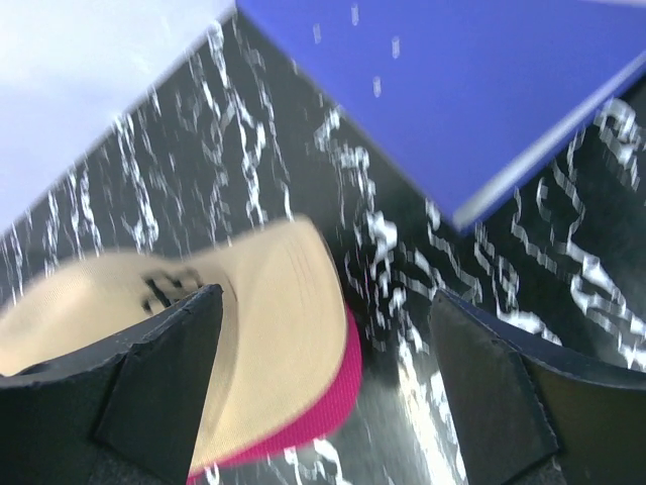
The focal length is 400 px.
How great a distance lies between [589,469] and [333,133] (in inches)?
14.94

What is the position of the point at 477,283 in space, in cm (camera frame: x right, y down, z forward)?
(12.4, 3.0, 32.4)

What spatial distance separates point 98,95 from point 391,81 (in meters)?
0.469

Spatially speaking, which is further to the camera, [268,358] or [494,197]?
[494,197]

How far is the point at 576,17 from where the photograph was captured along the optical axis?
0.857 ft

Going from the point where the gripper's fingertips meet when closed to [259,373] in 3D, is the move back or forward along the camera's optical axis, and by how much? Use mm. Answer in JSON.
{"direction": "forward", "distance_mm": 103}

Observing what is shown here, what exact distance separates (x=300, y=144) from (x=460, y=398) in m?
0.357

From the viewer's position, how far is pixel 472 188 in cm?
25.9

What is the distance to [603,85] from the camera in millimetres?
247

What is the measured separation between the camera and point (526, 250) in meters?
0.307

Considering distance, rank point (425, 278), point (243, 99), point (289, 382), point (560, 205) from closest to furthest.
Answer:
point (289, 382) < point (560, 205) < point (425, 278) < point (243, 99)

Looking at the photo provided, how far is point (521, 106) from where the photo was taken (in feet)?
0.852

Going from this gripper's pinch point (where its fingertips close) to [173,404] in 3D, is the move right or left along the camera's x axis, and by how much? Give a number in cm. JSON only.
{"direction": "left", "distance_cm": 3.9}

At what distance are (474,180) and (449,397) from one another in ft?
0.564

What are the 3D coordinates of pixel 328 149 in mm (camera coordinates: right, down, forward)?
(2, -101, 410)

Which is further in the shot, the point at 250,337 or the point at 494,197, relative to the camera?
the point at 494,197

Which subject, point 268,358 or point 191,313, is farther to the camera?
point 268,358

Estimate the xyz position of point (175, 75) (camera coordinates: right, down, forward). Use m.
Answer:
(-0.215, -0.242, 0.554)

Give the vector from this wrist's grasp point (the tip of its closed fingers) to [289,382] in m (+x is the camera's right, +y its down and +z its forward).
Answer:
(-0.022, 0.066, 0.099)

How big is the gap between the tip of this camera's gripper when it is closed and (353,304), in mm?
237

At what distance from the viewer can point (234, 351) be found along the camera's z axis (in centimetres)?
25.5

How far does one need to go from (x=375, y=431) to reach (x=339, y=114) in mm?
310

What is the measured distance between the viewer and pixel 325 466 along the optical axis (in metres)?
0.385

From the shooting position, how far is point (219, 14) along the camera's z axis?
506mm

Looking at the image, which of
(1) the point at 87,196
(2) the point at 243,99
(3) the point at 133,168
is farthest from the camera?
(1) the point at 87,196

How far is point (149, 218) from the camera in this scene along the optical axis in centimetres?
56.0

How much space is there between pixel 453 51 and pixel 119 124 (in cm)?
53.9
